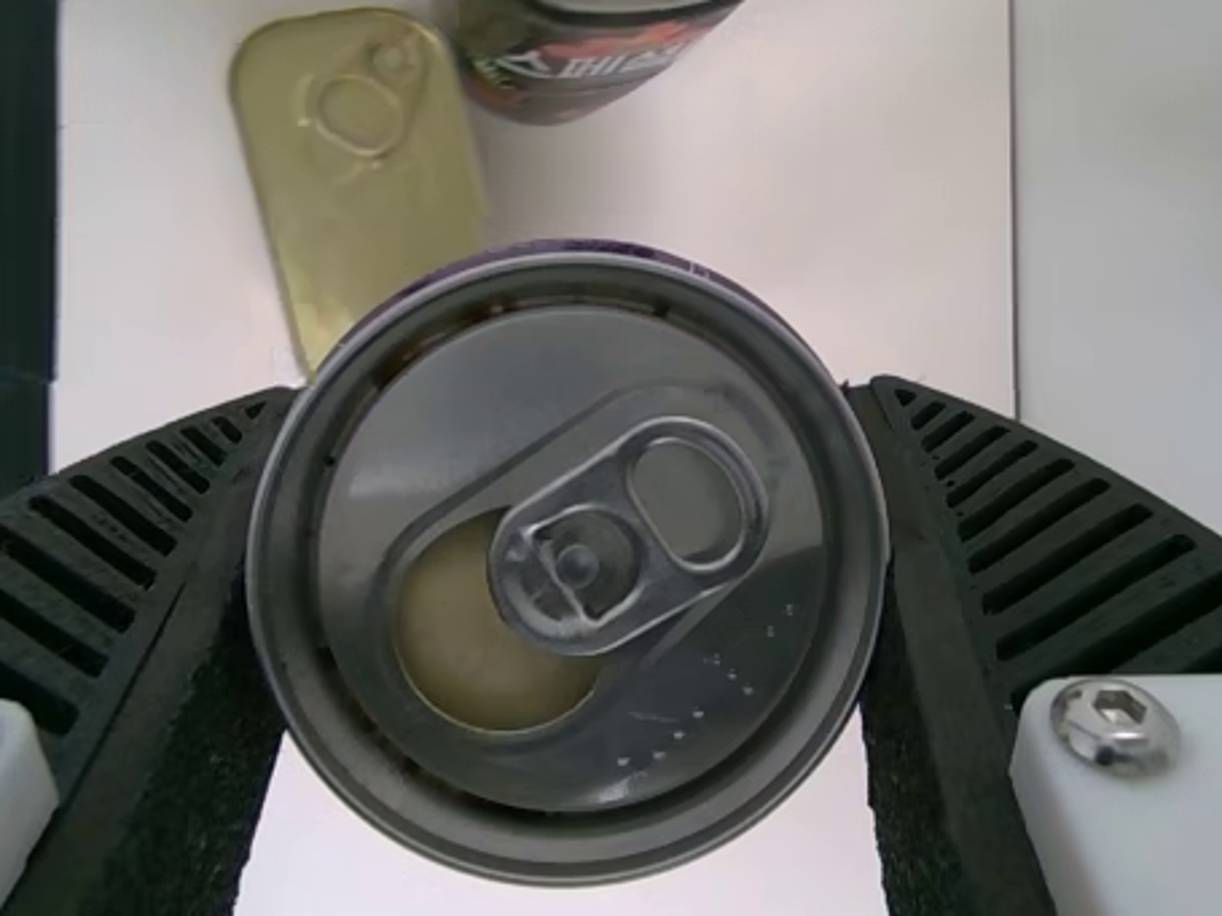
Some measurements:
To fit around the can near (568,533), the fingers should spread 5.5 centimetres.
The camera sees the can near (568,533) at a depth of 9.0 centimetres.
